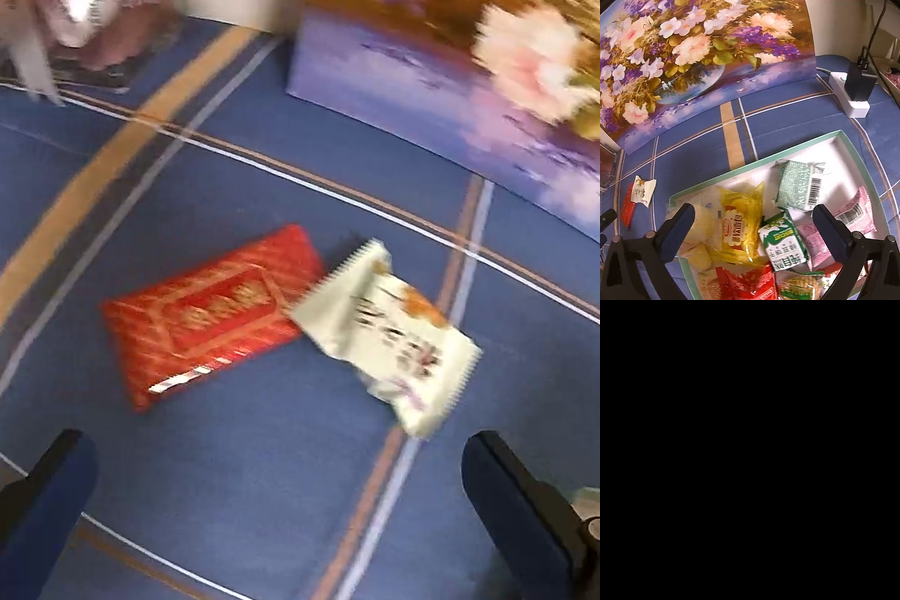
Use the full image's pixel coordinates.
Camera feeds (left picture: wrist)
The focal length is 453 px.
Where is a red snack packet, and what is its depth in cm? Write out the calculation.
Pixel: (212, 315)
Edges: (118, 359), (323, 272)
Size in the image = √((323 − 118)² + (359 − 272)²) = 223 px
True size ≈ 11.4 cm
Depth = focal length × true size ÷ size in the image = 453 × 11.4 ÷ 223 = 23.2 cm
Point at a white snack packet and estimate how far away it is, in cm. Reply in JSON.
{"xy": [389, 337], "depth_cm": 21.0}
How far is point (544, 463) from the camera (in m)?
0.203
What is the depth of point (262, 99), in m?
0.306
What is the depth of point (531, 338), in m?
0.235
